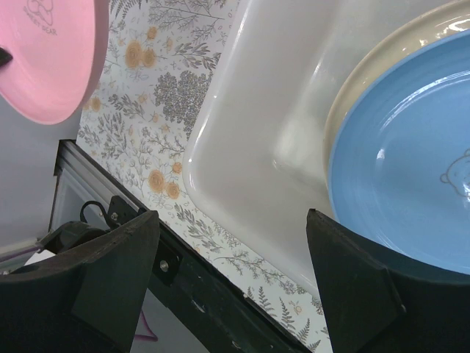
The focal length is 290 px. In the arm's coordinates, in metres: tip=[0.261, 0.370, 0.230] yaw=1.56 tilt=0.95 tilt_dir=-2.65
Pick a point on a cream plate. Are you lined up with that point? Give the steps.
Cream plate: pixel (448, 20)
Spot straight below the gripper: (341, 184)
Error right in the image ≈ 0.090 m
Error up in the image ≈ 0.122 m
Image right, in the arm's axes = (cos(yaw), sin(yaw)) = (cos(1.56), sin(1.56)) = (0.011, 1.000)
Image up, in the arm's axes = (-sin(yaw), cos(yaw)) = (-1.000, 0.011)
Move = error right × image right + error up × image up = 0.090 × (0.011, 1.000) + 0.122 × (-1.000, 0.011) = (-0.121, 0.091) m
New position = tip + move = (0.261, 0.370) + (-0.121, 0.091) = (0.140, 0.461) m
Length of the move = √((-0.121)² + 0.091²) = 0.151 m
Lined up (within 0.02 m)? 0.151 ≥ 0.02, so no
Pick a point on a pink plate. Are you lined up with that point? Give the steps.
Pink plate: pixel (54, 38)
Spot straight below the gripper: (341, 184)
Error right in the image ≈ -0.174 m
Error up in the image ≈ 0.128 m
Image right, in the arm's axes = (cos(yaw), sin(yaw)) = (cos(1.56), sin(1.56)) = (0.011, 1.000)
Image up, in the arm's axes = (-sin(yaw), cos(yaw)) = (-1.000, 0.011)
Move = error right × image right + error up × image up = -0.174 × (0.011, 1.000) + 0.128 × (-1.000, 0.011) = (-0.130, -0.173) m
New position = tip + move = (0.261, 0.370) + (-0.130, -0.173) = (0.131, 0.197) m
Length of the move = √((-0.130)² + (-0.173)²) = 0.216 m
Lined up (within 0.02 m)? 0.216 ≥ 0.02, so no
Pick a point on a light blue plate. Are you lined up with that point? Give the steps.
Light blue plate: pixel (399, 180)
Spot straight below the gripper: (341, 184)
Error right in the image ≈ 0.064 m
Error up in the image ≈ 0.012 m
Image right, in the arm's axes = (cos(yaw), sin(yaw)) = (cos(1.56), sin(1.56)) = (0.011, 1.000)
Image up, in the arm's axes = (-sin(yaw), cos(yaw)) = (-1.000, 0.011)
Move = error right × image right + error up × image up = 0.064 × (0.011, 1.000) + 0.012 × (-1.000, 0.011) = (-0.011, 0.064) m
New position = tip + move = (0.261, 0.370) + (-0.011, 0.064) = (0.250, 0.434) m
Length of the move = √((-0.011)² + 0.064²) = 0.065 m
Lined up (within 0.02 m)? 0.065 ≥ 0.02, so no
